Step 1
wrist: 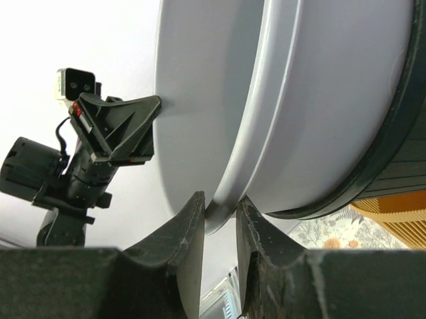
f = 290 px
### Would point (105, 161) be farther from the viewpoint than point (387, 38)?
yes

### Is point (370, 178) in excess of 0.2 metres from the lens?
no

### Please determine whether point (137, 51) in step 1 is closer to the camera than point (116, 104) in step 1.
no

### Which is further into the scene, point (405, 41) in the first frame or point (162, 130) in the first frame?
Point (162, 130) in the first frame is further away.

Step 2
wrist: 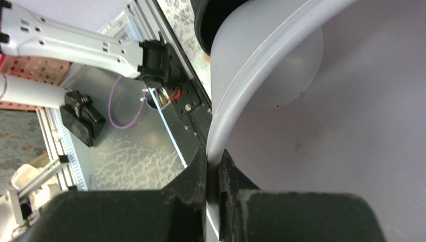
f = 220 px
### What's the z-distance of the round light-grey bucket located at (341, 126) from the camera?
Maybe 0.193 metres.

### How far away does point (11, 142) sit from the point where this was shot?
1.849 metres from the camera.

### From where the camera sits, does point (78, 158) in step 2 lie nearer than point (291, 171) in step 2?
no

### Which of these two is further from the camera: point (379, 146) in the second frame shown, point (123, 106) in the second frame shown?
Farther: point (123, 106) in the second frame shown

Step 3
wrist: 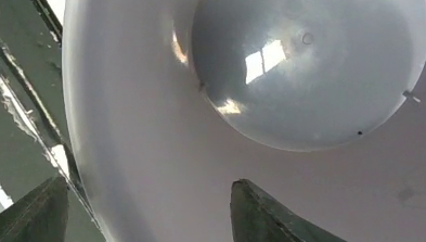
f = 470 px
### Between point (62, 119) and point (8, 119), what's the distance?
Approximately 0.048 metres.

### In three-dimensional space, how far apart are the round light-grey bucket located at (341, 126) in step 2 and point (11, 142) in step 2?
~2.501 metres

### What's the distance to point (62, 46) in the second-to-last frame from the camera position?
Approximately 0.334 metres.

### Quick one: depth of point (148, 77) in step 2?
Roughly 0.430 metres from the viewpoint.

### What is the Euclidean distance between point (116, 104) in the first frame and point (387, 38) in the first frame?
About 0.275 metres, straight-line.

